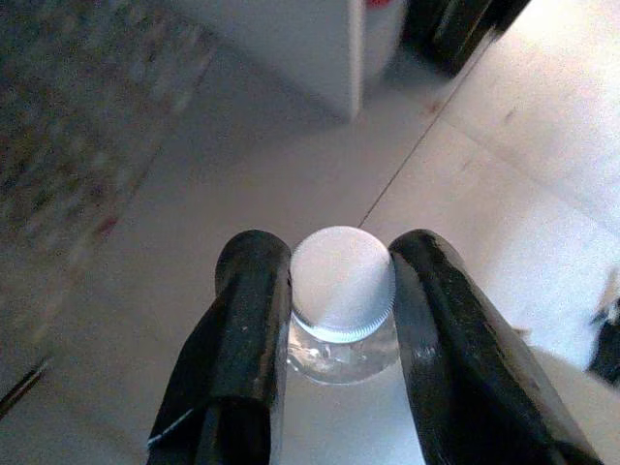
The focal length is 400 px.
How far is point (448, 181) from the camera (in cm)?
63.9
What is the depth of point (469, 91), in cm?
63.4
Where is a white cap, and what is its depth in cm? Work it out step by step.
Location: (341, 265)
Opposite edges: (342, 227), (342, 342)
Size in the image = 342 - 227 = 115 px
Real size ≈ 2.8 cm
Distance = focal length · real size / size in the image = 400 · 2.8 / 115 = 9.7 cm
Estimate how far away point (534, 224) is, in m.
0.622
